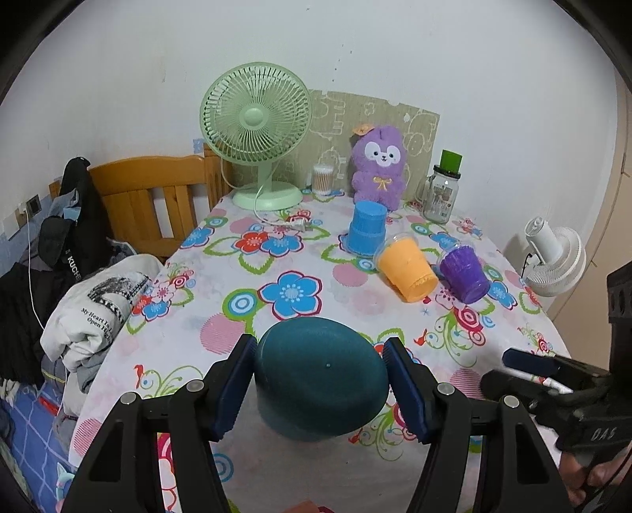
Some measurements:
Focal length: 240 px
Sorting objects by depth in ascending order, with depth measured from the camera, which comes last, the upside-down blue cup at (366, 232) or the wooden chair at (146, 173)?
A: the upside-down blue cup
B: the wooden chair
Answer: B: the wooden chair
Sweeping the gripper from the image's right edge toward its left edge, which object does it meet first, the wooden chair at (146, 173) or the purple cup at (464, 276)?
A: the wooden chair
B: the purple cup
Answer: B: the purple cup
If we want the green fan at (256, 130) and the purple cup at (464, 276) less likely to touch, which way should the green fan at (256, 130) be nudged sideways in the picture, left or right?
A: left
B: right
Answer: A: left
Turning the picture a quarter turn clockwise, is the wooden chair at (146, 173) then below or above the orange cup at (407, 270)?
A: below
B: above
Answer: B: above
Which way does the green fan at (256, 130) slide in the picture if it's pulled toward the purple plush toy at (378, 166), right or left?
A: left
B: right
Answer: B: right
